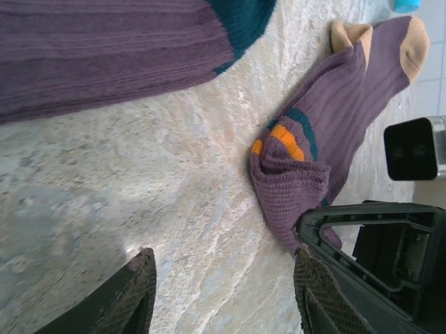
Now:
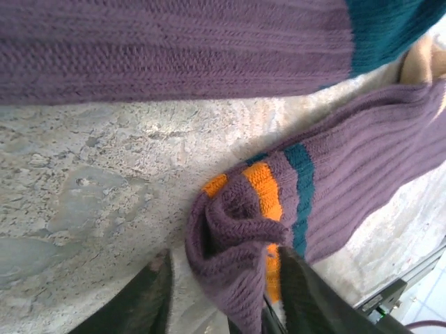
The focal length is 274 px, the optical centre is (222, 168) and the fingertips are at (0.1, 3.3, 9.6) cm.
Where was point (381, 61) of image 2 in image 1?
[253, 36]
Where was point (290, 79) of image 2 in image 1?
[184, 67]
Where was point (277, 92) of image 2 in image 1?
[179, 82]
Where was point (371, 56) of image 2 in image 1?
[243, 33]
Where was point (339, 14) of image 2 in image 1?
[205, 11]
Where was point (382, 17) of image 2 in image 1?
[236, 2]
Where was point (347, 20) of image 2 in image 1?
[213, 13]
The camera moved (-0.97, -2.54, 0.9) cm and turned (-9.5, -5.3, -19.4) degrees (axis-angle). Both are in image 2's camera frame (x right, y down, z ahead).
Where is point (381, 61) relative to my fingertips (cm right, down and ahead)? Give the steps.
Same point in image 1: (253, 36)
Lens distortion: small
Corrected for the turn = (253, 36) rotated by (9.5, 5.3, 19.4) degrees = (339, -3)
Shift in y = -3 - 61 = -64 px
Pixels from centre = -3 - 168 = -171 px
Depth = (focal length · move down - pixels from centre · move ahead) / shift = (274 · (-2.54) - (-171) · 0.9) / (-64) = (-695.96 - (-153.9)) / (-64) = -542.06 / (-64) = 8.5 cm
Right of the camera = (x - centre x) · depth / focal length = (381 - 222) · 8.5 / 274 = 4.9 cm
Down from the camera = (y - centre y) · depth / focal length = (61 - 168) · 8.5 / 274 = -3.3 cm
From the fingertips = (right, down, depth) - fingertips = (4.9, -3.3, 8.5) - (0.1, 3.3, 9.6) = (4.8, -6.6, -1.1) cm
Between the fingers? no
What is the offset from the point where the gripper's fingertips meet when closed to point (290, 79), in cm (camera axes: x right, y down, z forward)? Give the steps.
Same point in image 1: (184, 67)
Lens distortion: small
Corrected for the turn = (184, 67) rotated by (9.5, 5.3, 19.4) degrees = (254, 9)
Shift in y = 9 - 79 = -70 px
Pixels from centre = 9 - 168 = -159 px
Depth = (focal length · move down - pixels from centre · move ahead) / shift = (274 · (-2.54) - (-159) · 0.9) / (-70) = (-695.96 - (-143.1)) / (-70) = -552.86 / (-70) = 7.9 cm
Right of the camera = (x - centre x) · depth / focal length = (290 - 222) · 7.9 / 274 = 2.0 cm
Down from the camera = (y - centre y) · depth / focal length = (79 - 168) · 7.9 / 274 = -2.6 cm
From the fingertips = (right, down, depth) - fingertips = (2.0, -2.6, 7.9) - (0.1, 3.3, 9.6) = (1.9, -5.9, -1.7) cm
Between the fingers? no
